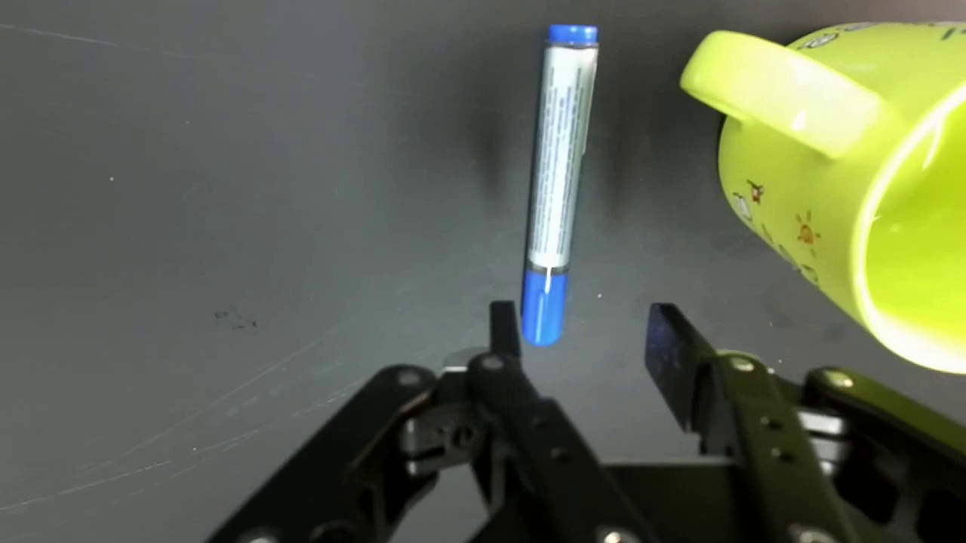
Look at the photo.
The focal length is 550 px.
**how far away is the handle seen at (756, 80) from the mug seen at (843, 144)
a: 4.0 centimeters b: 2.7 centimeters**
b

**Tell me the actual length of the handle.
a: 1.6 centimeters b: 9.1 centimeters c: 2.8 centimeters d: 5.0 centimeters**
d

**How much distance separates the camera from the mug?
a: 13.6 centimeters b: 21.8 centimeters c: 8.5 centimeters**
a

